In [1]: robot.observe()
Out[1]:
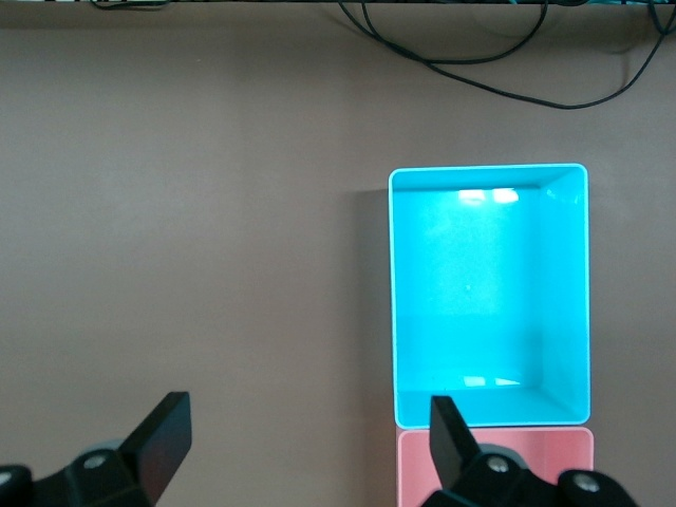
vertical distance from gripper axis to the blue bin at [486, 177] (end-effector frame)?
11.7 cm up relative to the gripper axis.
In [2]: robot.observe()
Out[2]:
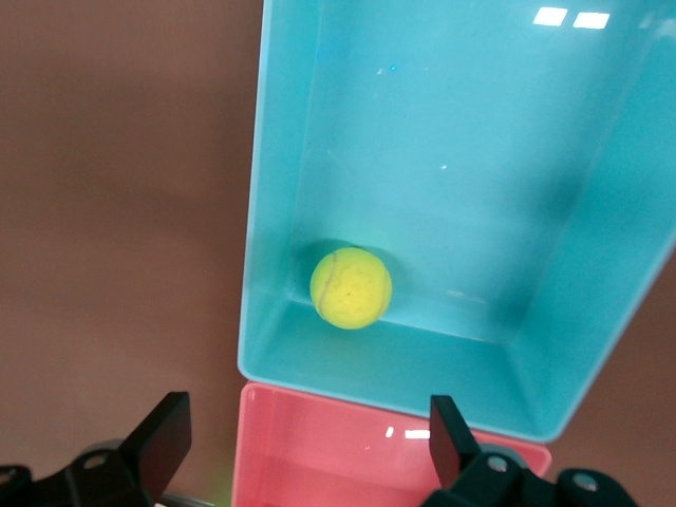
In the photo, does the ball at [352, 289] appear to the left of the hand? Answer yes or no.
No.
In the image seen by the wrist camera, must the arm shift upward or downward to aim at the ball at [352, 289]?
Shift up.
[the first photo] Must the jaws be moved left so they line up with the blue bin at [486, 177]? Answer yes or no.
No.
